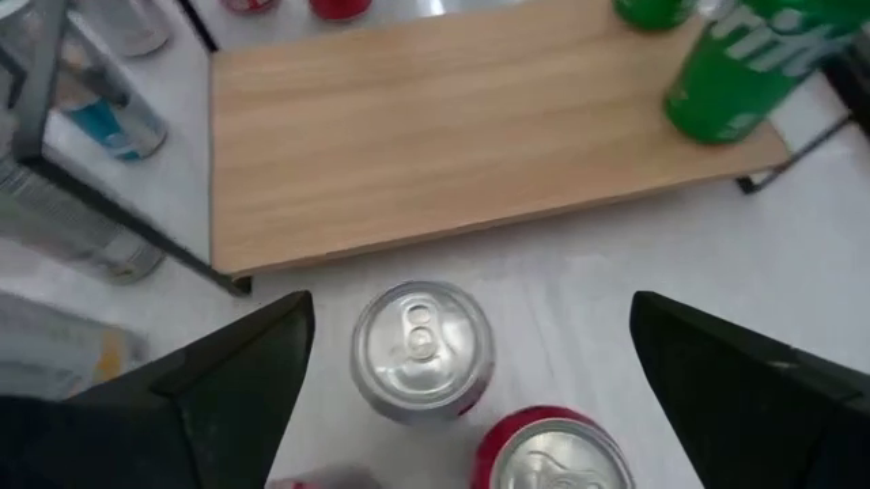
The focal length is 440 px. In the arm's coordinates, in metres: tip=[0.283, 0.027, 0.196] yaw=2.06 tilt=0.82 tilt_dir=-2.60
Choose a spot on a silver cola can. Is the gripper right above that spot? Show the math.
Silver cola can: at (424, 348)
Going straight down, the gripper lands at: (467, 373)
Offset right in the picture: about -0.016 m
Offset up in the picture: about 0.010 m
Picture right, in the arm's axes = (cos(yaw), sin(yaw)) = (cos(2.06), sin(2.06)) = (-0.470, 0.883)
Picture up, in the arm's axes = (-sin(yaw), cos(yaw)) = (-0.883, -0.470)
Move = offset right * picture right + offset up * picture up = -0.016 * (-0.470, 0.883) + 0.010 * (-0.883, -0.470) = (-0.001, -0.019) m
Goal = tip + move = (0.283, 0.027) + (-0.001, -0.019) = (0.282, 0.008) m
Distance to move = sqrt((-0.001)^2 + (-0.019)^2) = 0.019 m
Lined up (within 0.02 m)? 0.019 < 0.02, so yes
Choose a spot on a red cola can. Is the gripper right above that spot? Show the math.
Red cola can: at (545, 448)
Going straight down, the gripper lands at: (467, 373)
Offset right in the picture: about 0.029 m
Offset up in the picture: about -0.028 m
Picture right, in the arm's axes = (cos(yaw), sin(yaw)) = (cos(2.06), sin(2.06)) = (-0.470, 0.883)
Picture up, in the arm's axes = (-sin(yaw), cos(yaw)) = (-0.883, -0.470)
Move = offset right * picture right + offset up * picture up = 0.029 * (-0.470, 0.883) + (-0.028) * (-0.883, -0.470) = (0.011, 0.039) m
Goal = tip + move = (0.283, 0.027) + (0.011, 0.039) = (0.294, 0.066) m
Distance to move = sqrt(0.011^2 + 0.039^2) = 0.041 m
Lined up (within 0.02 m)? 0.041 >= 0.02, so no
